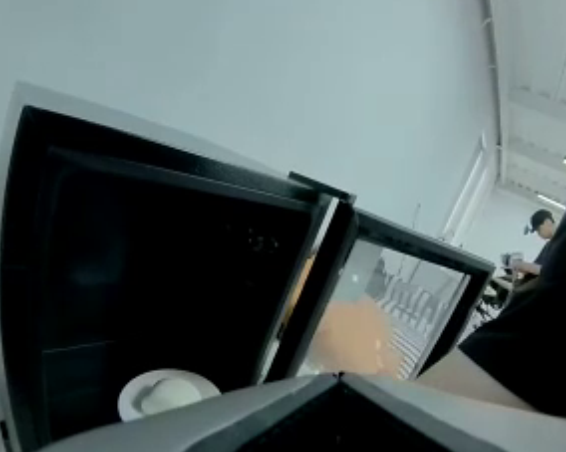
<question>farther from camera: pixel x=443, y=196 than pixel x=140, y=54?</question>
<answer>yes</answer>
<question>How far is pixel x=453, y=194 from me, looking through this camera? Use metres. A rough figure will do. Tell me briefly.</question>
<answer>2.95 meters from the camera.</answer>
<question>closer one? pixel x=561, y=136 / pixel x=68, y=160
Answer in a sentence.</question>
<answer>It looks like pixel x=68, y=160 is nearer.</answer>
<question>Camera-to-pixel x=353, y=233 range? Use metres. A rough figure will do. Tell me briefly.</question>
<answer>0.41 meters, roughly.</answer>
